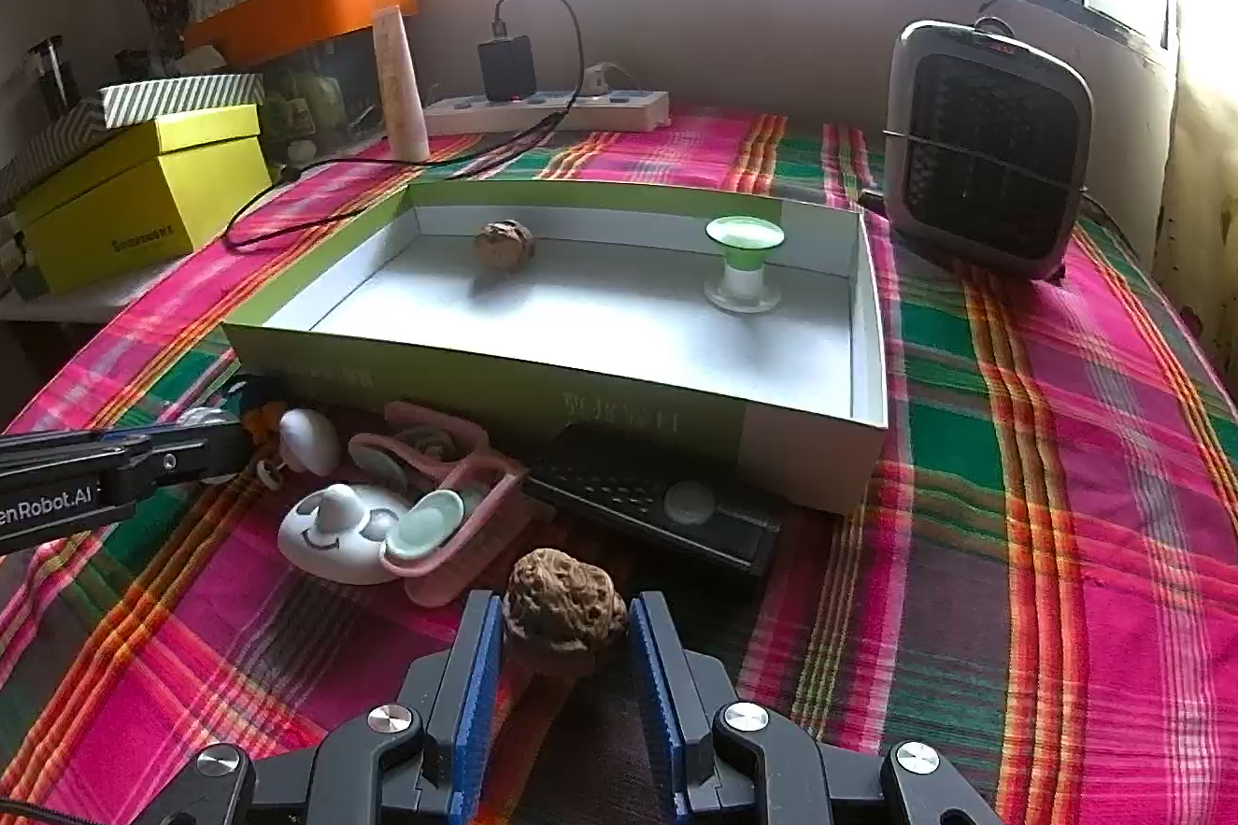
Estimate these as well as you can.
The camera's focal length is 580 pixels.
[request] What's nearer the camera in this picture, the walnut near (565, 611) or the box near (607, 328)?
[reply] the walnut
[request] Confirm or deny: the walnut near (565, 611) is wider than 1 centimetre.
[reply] yes
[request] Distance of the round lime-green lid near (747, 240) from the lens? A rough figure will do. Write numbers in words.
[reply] twenty-one centimetres
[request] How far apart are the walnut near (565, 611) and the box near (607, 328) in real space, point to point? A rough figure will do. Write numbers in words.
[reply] fourteen centimetres
